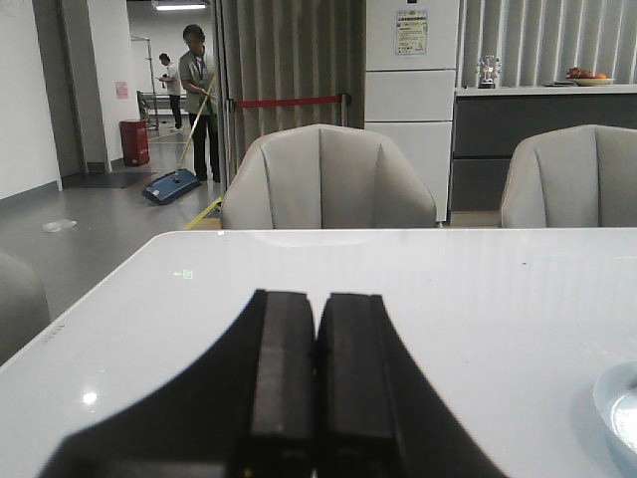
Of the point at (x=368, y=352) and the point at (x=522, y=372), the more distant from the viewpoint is the point at (x=522, y=372).
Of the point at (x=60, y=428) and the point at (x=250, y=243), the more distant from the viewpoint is the point at (x=250, y=243).
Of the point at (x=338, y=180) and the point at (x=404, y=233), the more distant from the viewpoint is the point at (x=338, y=180).
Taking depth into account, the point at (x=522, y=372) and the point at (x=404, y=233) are 44.4 cm apart.
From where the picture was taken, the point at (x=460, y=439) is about 7.2 cm away.
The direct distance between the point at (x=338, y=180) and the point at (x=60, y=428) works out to 88.7 cm.
